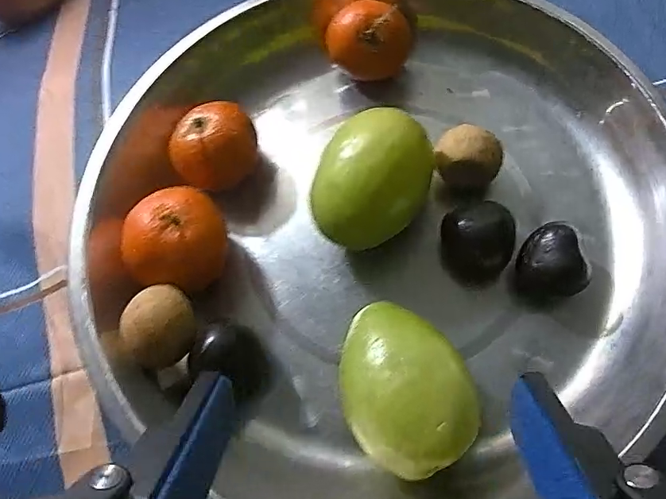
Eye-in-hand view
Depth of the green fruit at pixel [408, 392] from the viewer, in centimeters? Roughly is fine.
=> approx. 13 centimeters
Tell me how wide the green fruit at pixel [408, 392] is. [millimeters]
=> approx. 38 millimeters
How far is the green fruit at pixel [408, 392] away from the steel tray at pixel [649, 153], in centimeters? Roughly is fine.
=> approx. 13 centimeters
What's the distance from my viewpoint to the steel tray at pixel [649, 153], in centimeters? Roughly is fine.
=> approx. 17 centimeters
